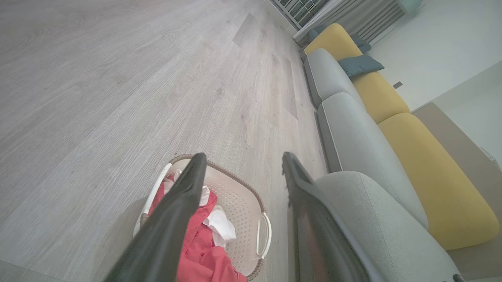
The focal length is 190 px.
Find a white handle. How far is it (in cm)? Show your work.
Position in the image: (262, 253)
Endpoints: (263, 258), (265, 214)
Span in pixels = √((265 − 263)² + (258 − 214)²) = 44 px
Physical span ≈ 10.6 cm
Distance from the camera = focal length × physical span ÷ span in pixels = 190 × 10.6 ÷ 44 = 45.8 cm
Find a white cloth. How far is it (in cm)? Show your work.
Position in the image: (217, 221)
Endpoints: (210, 213), (228, 242)
Span in pixels = √((228 − 210)² + (242 − 213)²) = 34 px
Physical span ≈ 9.2 cm
Distance from the camera = focal length × physical span ÷ span in pixels = 190 × 9.2 ÷ 34 = 51.4 cm
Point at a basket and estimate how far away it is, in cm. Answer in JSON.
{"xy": [239, 201], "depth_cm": 57.8}
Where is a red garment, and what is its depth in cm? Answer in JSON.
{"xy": [204, 253], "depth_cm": 46.0}
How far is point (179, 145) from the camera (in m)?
0.661
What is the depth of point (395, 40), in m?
3.123
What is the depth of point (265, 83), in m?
1.514
